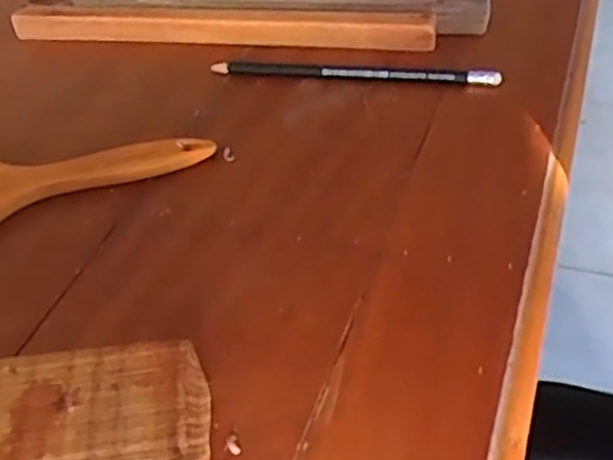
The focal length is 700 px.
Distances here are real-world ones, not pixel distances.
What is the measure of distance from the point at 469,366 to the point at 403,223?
8.5 cm

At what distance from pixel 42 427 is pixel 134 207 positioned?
156 millimetres

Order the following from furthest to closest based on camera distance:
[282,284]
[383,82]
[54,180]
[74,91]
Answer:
[74,91] > [383,82] > [54,180] > [282,284]

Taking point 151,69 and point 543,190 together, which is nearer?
point 543,190

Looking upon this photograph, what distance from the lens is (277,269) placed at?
0.326 meters

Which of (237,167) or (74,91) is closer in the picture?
(237,167)

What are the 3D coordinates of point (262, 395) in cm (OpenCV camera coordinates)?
(-1.8, 6.6, 27.8)

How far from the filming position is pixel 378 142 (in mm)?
386

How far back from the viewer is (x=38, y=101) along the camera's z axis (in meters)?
0.453

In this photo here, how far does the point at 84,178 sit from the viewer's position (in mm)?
374

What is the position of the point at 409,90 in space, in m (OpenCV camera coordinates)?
(0.061, -0.082, 0.414)

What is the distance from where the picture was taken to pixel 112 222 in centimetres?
36.0

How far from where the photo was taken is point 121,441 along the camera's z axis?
224mm

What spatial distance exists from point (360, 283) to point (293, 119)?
0.132 m

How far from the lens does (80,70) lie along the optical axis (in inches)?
18.99

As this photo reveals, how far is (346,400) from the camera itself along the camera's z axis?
27.2 cm

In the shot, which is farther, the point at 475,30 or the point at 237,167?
the point at 475,30

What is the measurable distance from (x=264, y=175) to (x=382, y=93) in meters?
0.095

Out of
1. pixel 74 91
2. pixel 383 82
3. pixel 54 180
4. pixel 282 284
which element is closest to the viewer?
pixel 282 284

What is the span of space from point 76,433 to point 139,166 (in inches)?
7.06

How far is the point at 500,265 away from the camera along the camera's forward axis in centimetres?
31.4

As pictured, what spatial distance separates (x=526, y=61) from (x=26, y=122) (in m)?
0.312

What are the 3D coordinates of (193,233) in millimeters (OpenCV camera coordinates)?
(-56, 2, 349)
